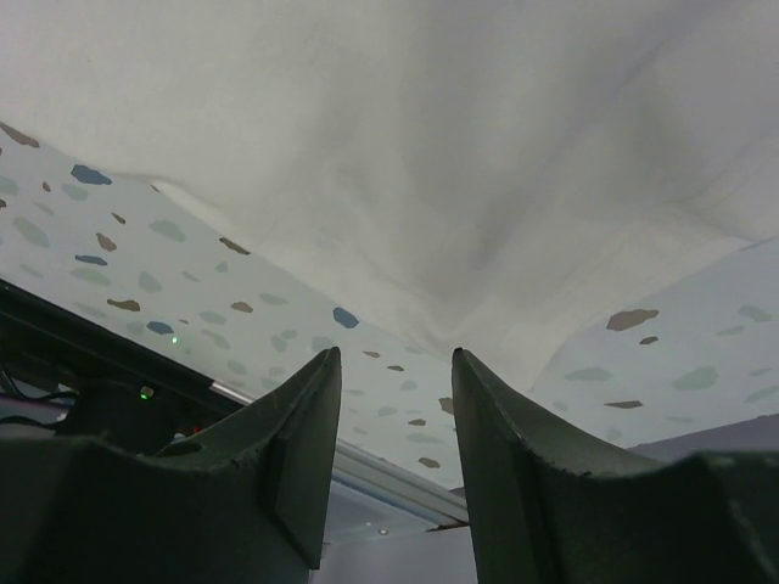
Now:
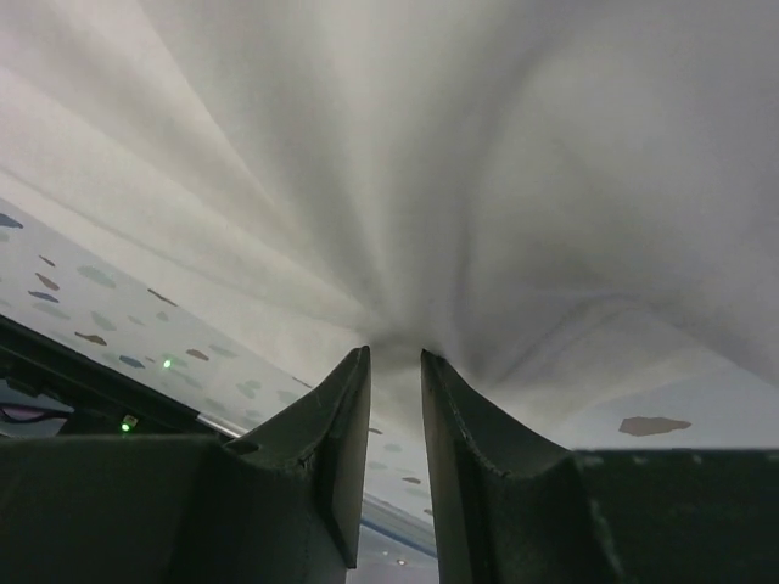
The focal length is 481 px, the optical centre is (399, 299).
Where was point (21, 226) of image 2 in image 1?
[109, 182]
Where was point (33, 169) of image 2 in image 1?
[151, 125]
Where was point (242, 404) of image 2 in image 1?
[268, 361]
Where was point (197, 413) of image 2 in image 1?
[212, 380]
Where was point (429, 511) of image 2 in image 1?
[425, 461]
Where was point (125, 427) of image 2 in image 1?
[144, 397]
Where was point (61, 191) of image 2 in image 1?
[170, 145]
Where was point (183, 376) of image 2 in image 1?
[213, 336]
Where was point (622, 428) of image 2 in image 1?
[609, 325]
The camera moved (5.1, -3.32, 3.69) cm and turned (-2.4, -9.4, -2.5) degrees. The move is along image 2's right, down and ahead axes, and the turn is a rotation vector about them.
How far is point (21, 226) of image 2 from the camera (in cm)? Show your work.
Match in image 1: (109, 182)
Lens distortion: small
With the camera's turn undone = (109, 182) rotated by (2.4, 9.4, 2.5) degrees = (210, 160)
Parallax in x = 210 - 21 = 189 px
Pixels from centre = 210 - 399 = -189 px
Depth = (focal length × move right - pixels from centre × move ahead) / parallax = (481 × 5.1 - (-189) × 3.69) / 189 = (2453.1 - (-697.41)) / 189 = 3150.51 / 189 = 16.7 cm
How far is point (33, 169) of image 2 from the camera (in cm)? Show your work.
Match in image 1: (151, 125)
Lens distortion: small
With the camera's turn undone = (151, 125) rotated by (2.4, 9.4, 2.5) degrees = (248, 106)
Parallax in x = 248 - 33 = 215 px
Pixels from centre = 248 - 399 = -151 px
Depth = (focal length × move right - pixels from centre × move ahead) / parallax = (481 × 5.1 - (-151) × 3.69) / 215 = (2453.1 - (-557.19)) / 215 = 3010.29 / 215 = 14.0 cm
